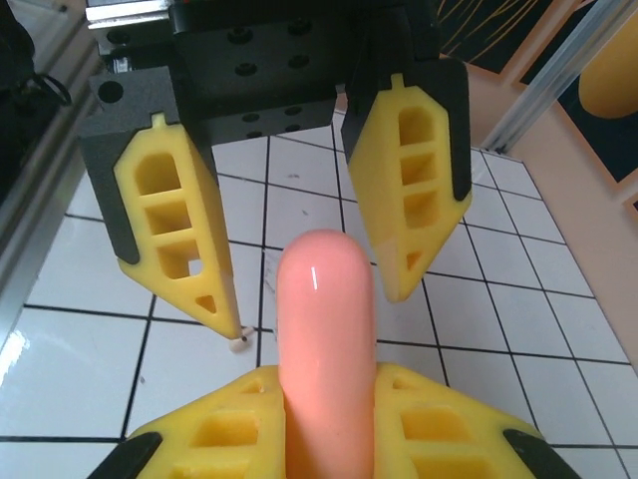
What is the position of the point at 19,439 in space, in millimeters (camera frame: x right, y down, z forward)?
(-208, 136, 272)

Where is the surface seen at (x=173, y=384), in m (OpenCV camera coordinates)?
(-0.120, 0.117, 0.324)

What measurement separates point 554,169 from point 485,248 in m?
0.259

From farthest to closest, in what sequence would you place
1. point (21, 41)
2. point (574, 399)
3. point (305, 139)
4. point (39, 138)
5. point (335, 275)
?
1. point (305, 139)
2. point (574, 399)
3. point (39, 138)
4. point (21, 41)
5. point (335, 275)

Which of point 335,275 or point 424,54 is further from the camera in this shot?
point 424,54

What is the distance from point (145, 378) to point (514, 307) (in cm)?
44.4

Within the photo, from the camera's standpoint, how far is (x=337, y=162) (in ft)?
1.883

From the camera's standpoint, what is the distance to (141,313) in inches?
13.79

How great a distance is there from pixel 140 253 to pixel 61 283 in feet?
0.990

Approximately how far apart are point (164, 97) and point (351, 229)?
411mm

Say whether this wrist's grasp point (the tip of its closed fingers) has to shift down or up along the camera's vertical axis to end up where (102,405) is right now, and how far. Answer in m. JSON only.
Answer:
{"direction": "down", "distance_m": 0.090}

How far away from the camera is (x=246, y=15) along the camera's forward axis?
3.89 inches

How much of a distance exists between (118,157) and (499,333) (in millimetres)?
485

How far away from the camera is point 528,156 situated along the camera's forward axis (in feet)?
2.479

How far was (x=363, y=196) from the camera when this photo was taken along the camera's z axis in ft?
0.448

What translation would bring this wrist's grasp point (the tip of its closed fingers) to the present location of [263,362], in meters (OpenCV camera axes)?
(-0.053, 0.075, 0.268)

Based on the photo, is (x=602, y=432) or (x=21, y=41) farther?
(x=602, y=432)

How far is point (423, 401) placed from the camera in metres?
0.071

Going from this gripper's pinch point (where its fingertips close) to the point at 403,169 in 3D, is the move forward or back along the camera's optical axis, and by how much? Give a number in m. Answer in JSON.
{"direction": "forward", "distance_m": 0.022}

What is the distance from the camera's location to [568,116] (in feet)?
2.235

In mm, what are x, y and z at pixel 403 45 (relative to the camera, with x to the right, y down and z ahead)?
(23, -53, 105)

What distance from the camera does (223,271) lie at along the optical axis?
11.1 cm

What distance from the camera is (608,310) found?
562 millimetres

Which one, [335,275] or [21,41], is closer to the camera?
[335,275]

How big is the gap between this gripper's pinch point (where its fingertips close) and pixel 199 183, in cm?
6.2

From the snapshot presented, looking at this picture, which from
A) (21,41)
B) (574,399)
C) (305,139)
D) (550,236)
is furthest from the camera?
(550,236)
